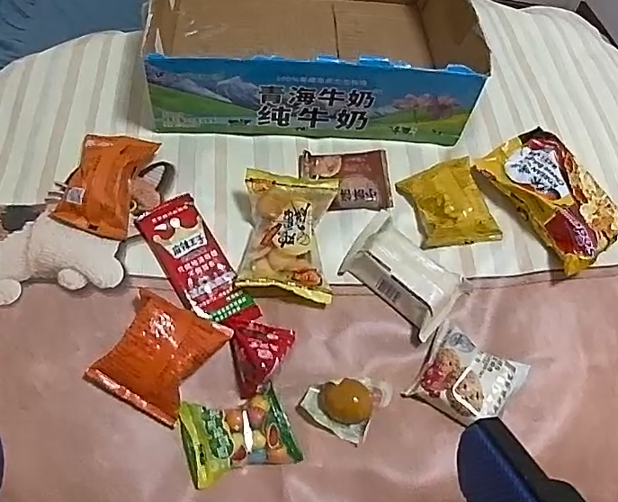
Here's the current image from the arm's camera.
Between the surface at <201, 63> and the surface at <109, 4>, the one that lies farther from the camera is the surface at <109, 4>.
The z-distance from the camera to the surface at <357, 196> is 545 mm.
Of the surface at <326, 73> and the surface at <569, 133>, the shallower in depth is the surface at <326, 73>.
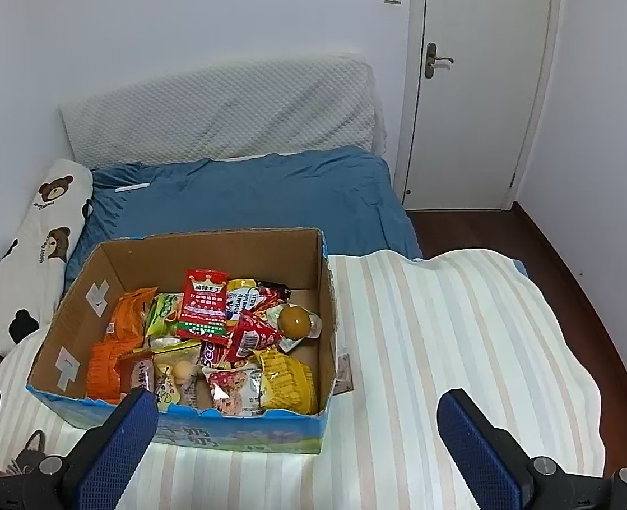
Between the surface at <365, 102> and the surface at <385, 328>, the one that lies farther from the camera is the surface at <365, 102>.
The z-distance from the camera to the surface at <86, 206> is 1195 mm.
Of the surface at <163, 66> and the surface at <580, 281>, the shallower in depth is the surface at <163, 66>.
